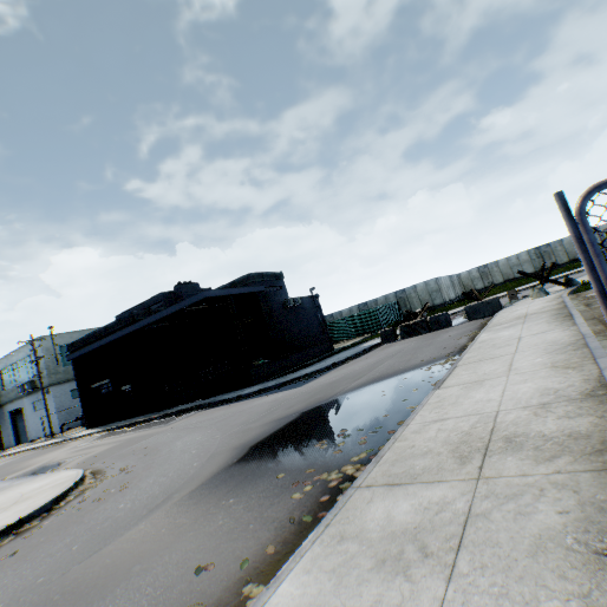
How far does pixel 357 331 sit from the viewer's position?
3829 centimetres

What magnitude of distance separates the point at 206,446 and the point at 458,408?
7.17 meters

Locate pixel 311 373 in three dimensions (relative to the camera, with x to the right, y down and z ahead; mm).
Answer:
(449, 3502, 19258)

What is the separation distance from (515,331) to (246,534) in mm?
9705

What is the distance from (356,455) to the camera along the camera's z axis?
6.03 m

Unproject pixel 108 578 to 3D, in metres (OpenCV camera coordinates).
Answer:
(-2.30, 3.24, 4.83)

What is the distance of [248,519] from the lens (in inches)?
200

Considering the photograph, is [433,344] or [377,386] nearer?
[377,386]

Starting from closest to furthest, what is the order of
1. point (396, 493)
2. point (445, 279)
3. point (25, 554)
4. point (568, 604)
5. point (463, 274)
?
point (568, 604) < point (396, 493) < point (25, 554) < point (445, 279) < point (463, 274)

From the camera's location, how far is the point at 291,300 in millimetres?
28795

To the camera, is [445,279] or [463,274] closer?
[445,279]

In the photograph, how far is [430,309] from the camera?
39955 mm

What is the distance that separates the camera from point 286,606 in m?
2.88

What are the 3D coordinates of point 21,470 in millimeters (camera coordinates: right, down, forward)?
(-13831, 8197, 19956)

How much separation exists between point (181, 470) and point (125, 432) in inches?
587

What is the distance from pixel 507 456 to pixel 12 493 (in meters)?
14.5

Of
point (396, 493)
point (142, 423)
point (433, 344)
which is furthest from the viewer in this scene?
point (142, 423)

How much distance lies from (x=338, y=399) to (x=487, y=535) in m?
8.12

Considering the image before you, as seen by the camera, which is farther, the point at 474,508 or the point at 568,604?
the point at 474,508

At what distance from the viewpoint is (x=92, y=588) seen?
4699 millimetres

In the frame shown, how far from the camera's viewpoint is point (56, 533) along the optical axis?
7381mm

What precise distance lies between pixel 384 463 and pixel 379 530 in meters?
1.44

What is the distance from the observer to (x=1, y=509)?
1030cm
